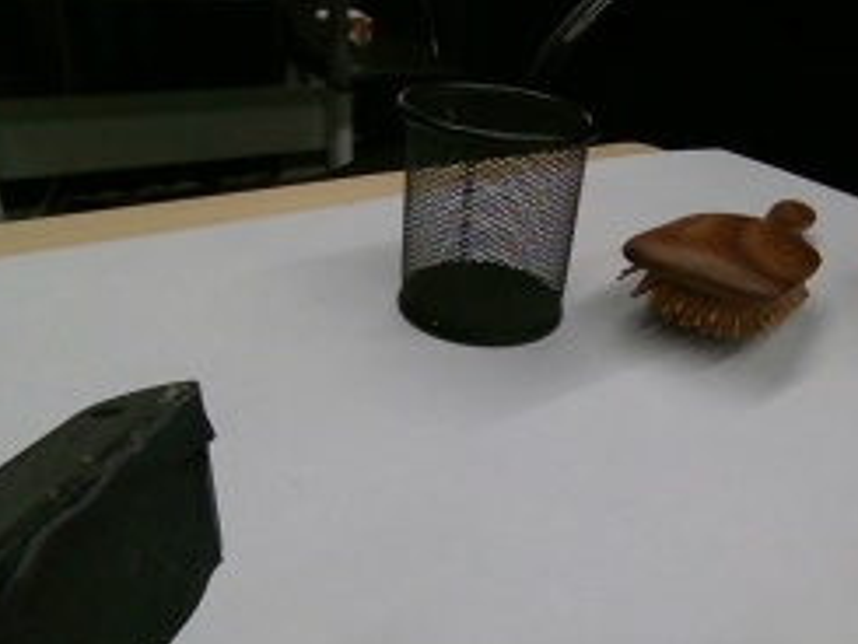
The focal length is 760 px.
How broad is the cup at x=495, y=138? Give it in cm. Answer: Approximately 7.7 cm.
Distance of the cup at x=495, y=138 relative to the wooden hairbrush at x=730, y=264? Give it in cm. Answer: approx 12.1 cm
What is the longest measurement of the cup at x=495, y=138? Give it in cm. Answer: around 12.7 cm
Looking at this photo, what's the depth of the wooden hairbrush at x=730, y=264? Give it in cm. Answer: About 34.5 cm.
